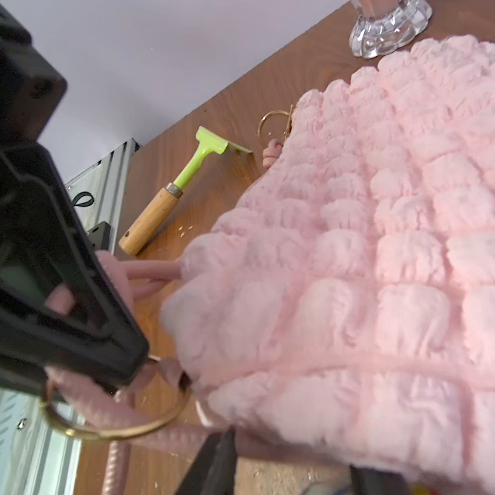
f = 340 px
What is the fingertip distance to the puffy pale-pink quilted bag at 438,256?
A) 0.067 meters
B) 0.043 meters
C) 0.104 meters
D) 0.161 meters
A) 0.067 meters
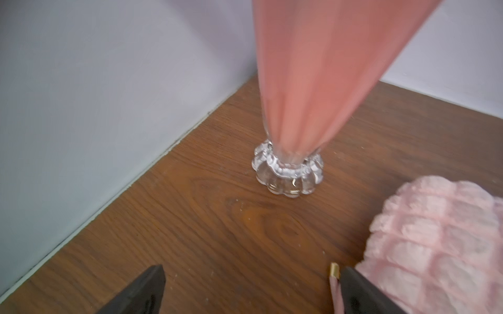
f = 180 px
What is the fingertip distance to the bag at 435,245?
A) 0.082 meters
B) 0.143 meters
B) 0.143 meters
